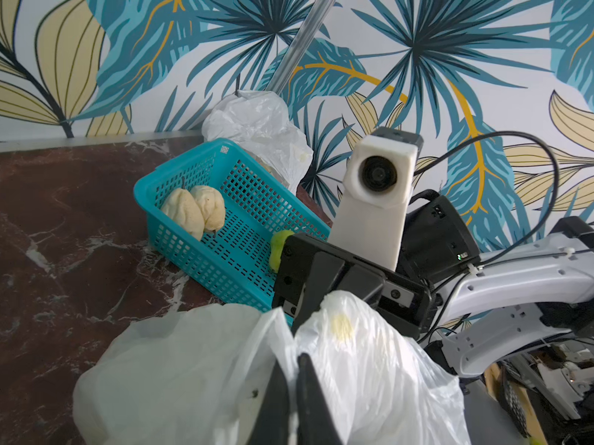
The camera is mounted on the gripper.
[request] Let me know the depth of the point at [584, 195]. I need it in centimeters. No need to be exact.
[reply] 58
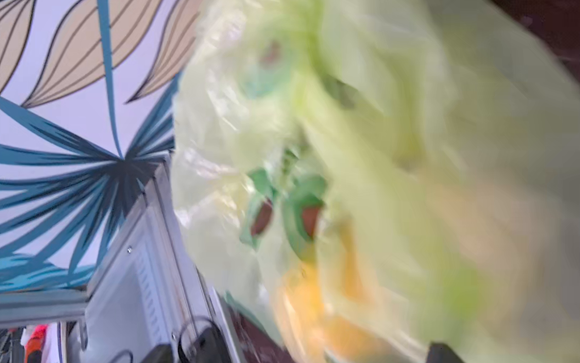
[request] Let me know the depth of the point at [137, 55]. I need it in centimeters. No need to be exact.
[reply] 36
